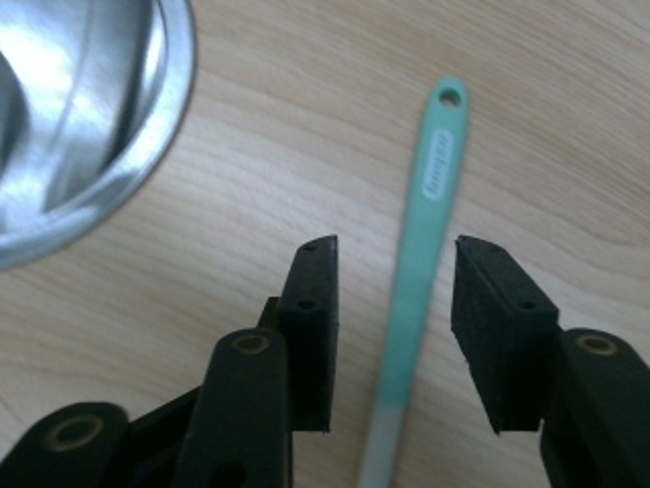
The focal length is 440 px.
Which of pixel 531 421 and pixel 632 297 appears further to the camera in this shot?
pixel 632 297

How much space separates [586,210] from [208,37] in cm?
14.5

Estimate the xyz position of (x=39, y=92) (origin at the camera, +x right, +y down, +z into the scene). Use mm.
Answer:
(-97, -52, 158)

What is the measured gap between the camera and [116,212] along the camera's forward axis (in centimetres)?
15.1

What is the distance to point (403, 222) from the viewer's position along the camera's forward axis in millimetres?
145

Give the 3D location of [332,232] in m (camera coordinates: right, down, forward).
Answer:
(0.003, -0.004, 0.146)

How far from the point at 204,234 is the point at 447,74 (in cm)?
10.1

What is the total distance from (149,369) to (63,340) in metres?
0.029

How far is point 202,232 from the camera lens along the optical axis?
148 mm

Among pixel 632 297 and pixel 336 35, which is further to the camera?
pixel 336 35

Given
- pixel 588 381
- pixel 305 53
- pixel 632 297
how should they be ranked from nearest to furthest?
pixel 588 381 < pixel 632 297 < pixel 305 53

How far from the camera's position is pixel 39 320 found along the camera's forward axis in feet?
0.479

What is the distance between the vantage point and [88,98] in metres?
0.157

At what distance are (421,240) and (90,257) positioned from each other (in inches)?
4.22

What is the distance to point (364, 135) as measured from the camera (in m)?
0.151

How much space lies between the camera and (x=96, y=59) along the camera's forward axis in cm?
15.9

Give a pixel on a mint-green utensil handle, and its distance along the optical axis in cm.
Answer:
(429, 194), 14.4 cm

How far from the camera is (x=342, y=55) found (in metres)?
0.156
